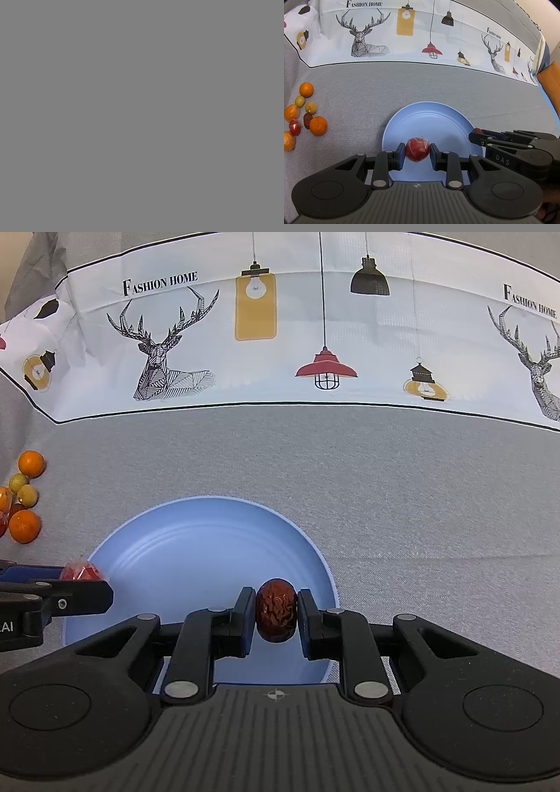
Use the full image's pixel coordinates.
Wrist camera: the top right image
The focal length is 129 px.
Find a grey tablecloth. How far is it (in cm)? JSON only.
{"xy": [370, 89], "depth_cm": 28.0}
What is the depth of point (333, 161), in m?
0.176
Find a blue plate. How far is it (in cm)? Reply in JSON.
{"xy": [432, 118], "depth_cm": 27.4}
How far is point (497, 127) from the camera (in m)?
0.325
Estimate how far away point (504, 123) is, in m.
0.346
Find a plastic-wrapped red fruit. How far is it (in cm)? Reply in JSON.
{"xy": [417, 149], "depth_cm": 14.0}
